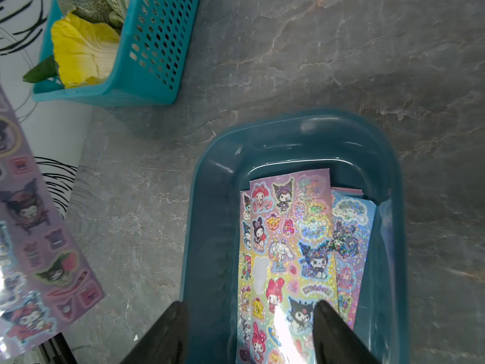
Does reaching the yellow leafy vegetable seen at (83,49) mean moving the hand left or right?
Left.
Does reaching the dark teal storage box seen at (211,214) mean moving the hand left or right?
Left.
how far forward along the approach axis is the yellow leafy vegetable seen at (83,49) relative to the finger tips
0.315m.
